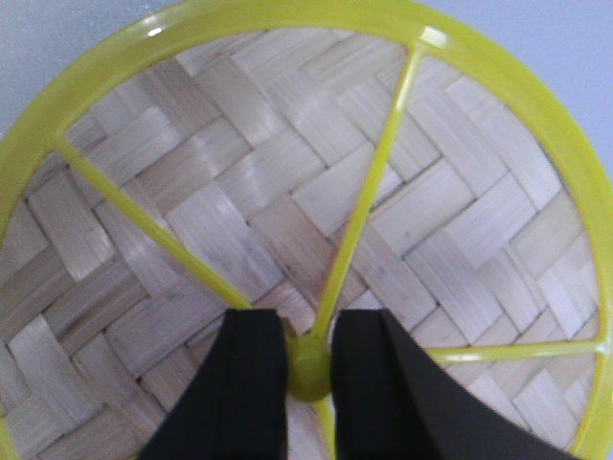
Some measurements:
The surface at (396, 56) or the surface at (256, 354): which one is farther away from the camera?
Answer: surface at (396, 56)
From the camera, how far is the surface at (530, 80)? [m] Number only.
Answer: 0.151
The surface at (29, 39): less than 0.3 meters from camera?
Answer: Yes
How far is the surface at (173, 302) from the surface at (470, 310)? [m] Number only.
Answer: 0.086
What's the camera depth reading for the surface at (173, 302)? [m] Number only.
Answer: 0.130
